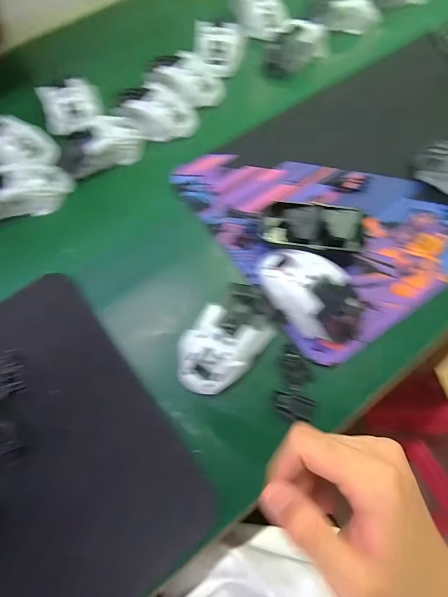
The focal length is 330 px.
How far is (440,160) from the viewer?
38.0 centimetres

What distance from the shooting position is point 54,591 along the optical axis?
0.283 meters

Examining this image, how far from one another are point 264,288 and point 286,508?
0.210 meters

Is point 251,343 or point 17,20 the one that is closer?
point 251,343

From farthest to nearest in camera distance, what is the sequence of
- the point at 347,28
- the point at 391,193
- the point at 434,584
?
the point at 347,28 > the point at 391,193 > the point at 434,584

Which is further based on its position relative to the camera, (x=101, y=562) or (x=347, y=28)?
(x=347, y=28)

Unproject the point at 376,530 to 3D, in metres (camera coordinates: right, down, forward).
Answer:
(0.077, 0.117, 0.168)

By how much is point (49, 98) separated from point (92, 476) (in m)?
0.458

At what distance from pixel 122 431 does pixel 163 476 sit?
0.071m

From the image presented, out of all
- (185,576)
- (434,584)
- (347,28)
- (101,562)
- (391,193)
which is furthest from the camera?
(347,28)

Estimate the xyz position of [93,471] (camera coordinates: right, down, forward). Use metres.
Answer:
(-0.127, 0.168, 0.324)

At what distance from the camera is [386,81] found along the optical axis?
1.664 feet

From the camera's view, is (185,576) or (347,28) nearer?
(185,576)

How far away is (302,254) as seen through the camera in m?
0.341

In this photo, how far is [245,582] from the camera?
0.325 m

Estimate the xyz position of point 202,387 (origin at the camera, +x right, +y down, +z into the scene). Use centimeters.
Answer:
(-2.0, 8.5, 31.9)

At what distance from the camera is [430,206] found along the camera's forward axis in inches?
15.43

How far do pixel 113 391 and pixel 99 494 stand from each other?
0.098 meters

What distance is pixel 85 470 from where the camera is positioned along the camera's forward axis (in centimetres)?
31.8

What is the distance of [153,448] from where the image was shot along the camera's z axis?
0.369m

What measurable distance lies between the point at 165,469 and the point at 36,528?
0.128 meters

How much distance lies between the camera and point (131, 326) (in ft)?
1.224

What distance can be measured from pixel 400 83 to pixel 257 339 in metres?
0.472
